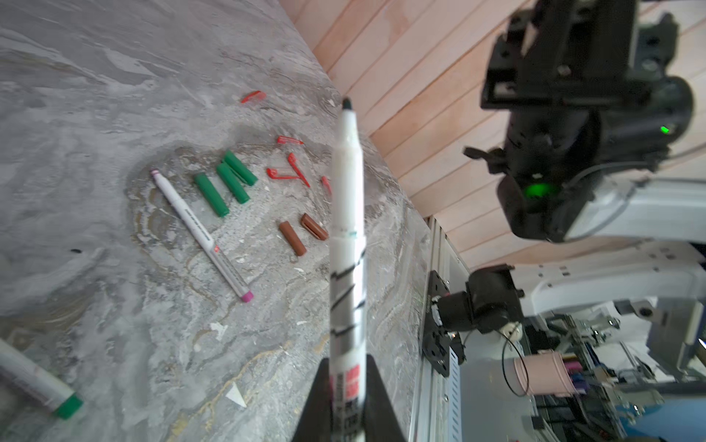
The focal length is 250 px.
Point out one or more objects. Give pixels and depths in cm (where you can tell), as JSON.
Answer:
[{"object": "pink-ended pen", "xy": [201, 237], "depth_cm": 20.8}, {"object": "table", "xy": [95, 114], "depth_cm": 19.2}, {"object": "white marker", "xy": [346, 184]}]

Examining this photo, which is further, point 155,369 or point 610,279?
point 610,279

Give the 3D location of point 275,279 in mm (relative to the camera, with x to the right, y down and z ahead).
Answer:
(-72, 51, 253)

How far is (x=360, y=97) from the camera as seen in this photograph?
614 millimetres

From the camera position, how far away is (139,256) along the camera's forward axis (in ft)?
0.585

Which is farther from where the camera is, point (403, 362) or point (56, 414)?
point (403, 362)

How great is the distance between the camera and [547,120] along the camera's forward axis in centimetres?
18.8

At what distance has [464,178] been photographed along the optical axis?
637 millimetres

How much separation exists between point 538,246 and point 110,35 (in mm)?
878

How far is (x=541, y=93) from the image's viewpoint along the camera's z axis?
6.57 inches

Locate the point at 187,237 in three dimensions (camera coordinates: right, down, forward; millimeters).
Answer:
(-134, 9, 208)

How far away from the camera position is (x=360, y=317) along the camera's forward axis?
6.5 centimetres

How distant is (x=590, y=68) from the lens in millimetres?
149

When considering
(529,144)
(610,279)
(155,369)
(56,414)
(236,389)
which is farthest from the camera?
(610,279)

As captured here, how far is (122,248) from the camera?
0.567 feet

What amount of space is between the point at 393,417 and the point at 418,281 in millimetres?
436

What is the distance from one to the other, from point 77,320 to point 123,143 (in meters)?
0.128

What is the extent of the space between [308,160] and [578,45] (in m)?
0.298
